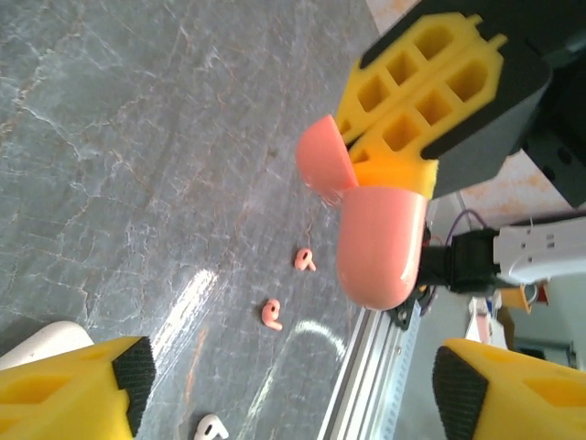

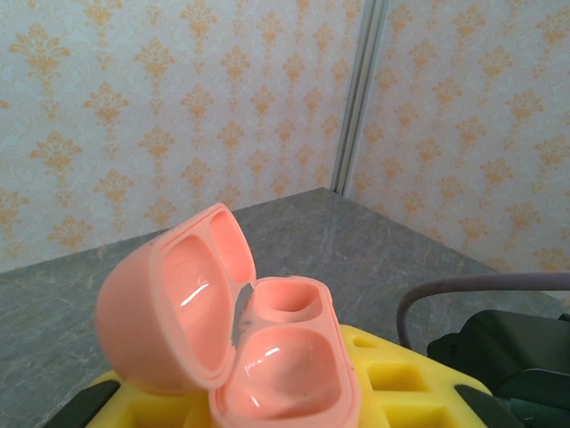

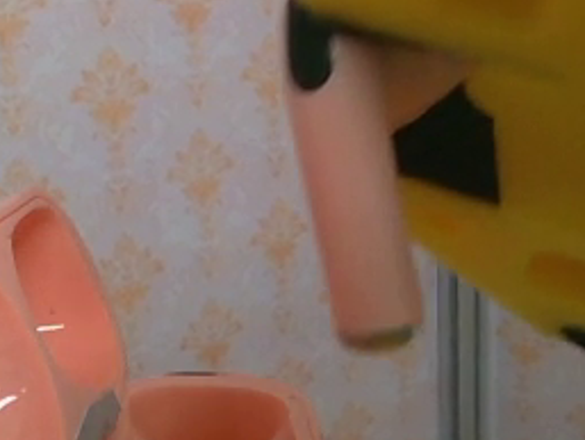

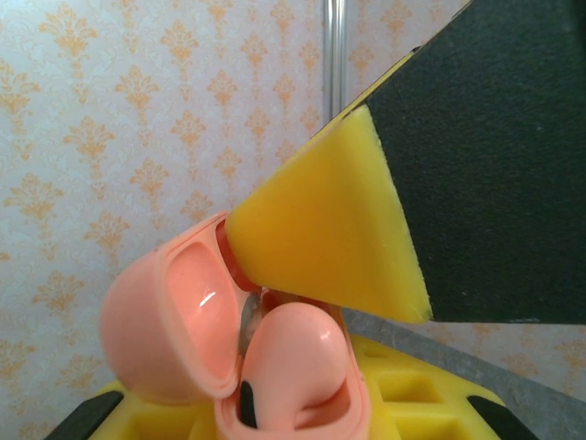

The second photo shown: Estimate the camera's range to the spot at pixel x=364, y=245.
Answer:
666 millimetres
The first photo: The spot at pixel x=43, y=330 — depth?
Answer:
190 millimetres
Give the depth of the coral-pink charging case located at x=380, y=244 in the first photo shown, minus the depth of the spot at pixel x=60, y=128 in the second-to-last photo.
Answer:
-462 millimetres
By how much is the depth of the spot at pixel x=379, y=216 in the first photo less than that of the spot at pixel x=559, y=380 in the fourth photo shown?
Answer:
525 millimetres
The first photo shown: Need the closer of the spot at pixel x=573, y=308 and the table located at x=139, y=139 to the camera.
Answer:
the table located at x=139, y=139
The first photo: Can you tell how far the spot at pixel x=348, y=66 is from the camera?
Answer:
489 millimetres
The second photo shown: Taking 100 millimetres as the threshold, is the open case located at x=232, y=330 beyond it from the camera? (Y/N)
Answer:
N
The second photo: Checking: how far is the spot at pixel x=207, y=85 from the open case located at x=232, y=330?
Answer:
574 millimetres
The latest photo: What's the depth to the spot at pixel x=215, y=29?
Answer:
548 millimetres
